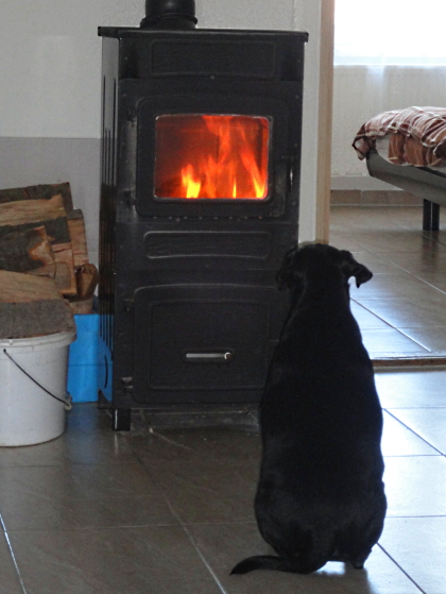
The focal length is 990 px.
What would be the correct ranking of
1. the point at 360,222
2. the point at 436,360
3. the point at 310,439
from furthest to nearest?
the point at 360,222, the point at 436,360, the point at 310,439

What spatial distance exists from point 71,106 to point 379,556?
6.16 feet

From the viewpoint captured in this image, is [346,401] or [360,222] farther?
[360,222]

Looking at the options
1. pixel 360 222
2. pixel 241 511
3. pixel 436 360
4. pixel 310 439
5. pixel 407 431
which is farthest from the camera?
pixel 360 222

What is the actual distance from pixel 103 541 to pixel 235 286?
96 cm

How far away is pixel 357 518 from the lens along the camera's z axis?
6.50 feet

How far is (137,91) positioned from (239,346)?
807mm

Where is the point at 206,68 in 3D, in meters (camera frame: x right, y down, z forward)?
(-0.05, -0.65, 2.81)

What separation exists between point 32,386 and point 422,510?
1139 mm

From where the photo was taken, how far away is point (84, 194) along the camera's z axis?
3.39 meters

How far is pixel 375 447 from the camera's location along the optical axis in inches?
81.0

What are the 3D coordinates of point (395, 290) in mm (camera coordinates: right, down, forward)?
(910, -34, 5208)

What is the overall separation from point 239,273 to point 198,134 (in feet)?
1.40

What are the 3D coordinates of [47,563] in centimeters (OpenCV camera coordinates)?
(-38, 58, 214)

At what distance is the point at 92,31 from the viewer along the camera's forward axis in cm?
332

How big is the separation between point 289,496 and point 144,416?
4.12 ft

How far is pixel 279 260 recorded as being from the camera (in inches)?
116

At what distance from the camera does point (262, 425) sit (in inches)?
85.6

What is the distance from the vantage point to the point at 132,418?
315 cm

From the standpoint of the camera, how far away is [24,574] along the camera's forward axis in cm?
209

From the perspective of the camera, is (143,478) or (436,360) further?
(436,360)

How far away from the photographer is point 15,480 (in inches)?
103

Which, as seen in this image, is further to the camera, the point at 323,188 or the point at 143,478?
the point at 323,188
